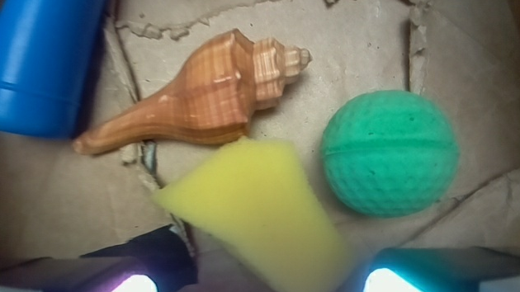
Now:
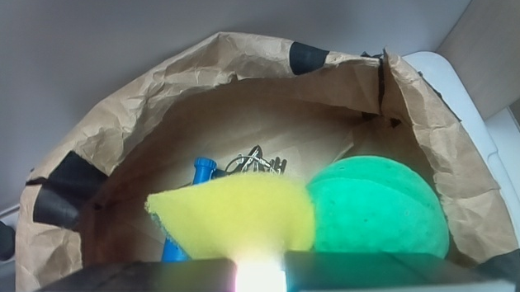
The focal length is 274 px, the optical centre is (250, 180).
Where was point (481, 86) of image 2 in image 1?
out of view
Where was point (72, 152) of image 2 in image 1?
out of view
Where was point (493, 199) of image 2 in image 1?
out of view
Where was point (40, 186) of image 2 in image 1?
out of view
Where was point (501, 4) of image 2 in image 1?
out of view
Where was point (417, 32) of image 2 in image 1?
out of view
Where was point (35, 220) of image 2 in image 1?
out of view
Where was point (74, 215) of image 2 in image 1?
out of view
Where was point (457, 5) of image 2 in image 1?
out of view
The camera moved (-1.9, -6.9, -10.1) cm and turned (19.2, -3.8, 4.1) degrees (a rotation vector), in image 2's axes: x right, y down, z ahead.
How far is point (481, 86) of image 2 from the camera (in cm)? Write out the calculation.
Match in image 1: out of view, so can't triangulate
Estimated depth ≈ 19.7 cm
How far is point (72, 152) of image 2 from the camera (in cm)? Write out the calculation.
Match in image 1: out of view, so can't triangulate
Estimated depth ≈ 13.6 cm
